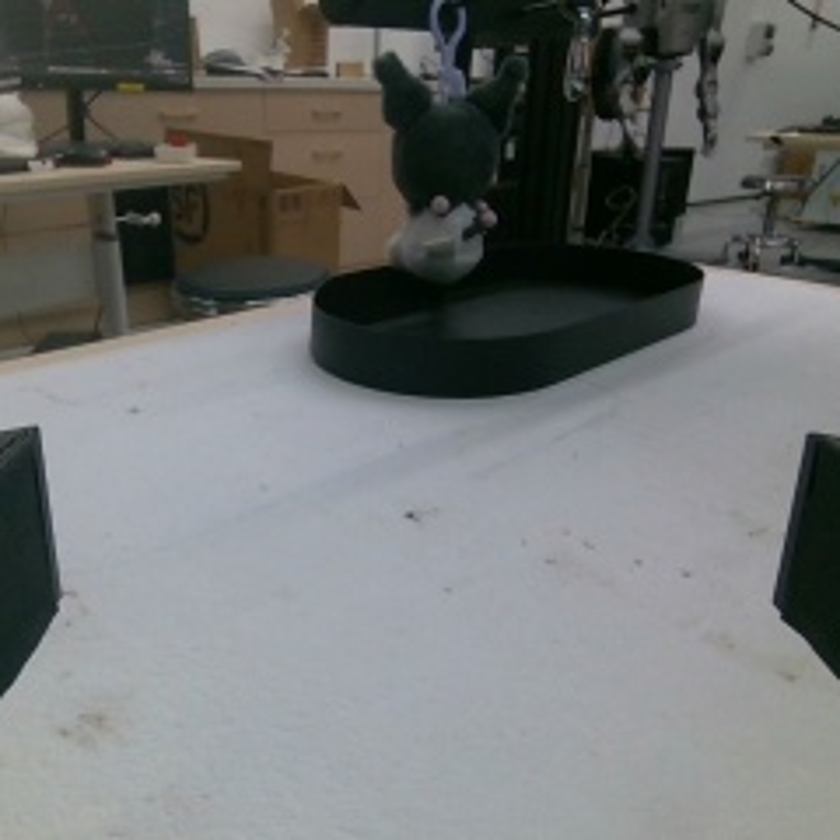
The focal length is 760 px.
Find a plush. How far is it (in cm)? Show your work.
Location: (446, 131)
Edge pixels: (445, 282), (450, 100)
Apparent span = sqrt((450 - 445)^2 + (282 - 100)^2) = 182 px
Actual span: about 11.0 cm
Depth = focal length * actual span / apparent span = 760 * 11.0 / 182 = 45.9 cm
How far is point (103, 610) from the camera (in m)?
0.215
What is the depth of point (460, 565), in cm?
23.6
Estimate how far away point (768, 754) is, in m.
0.167
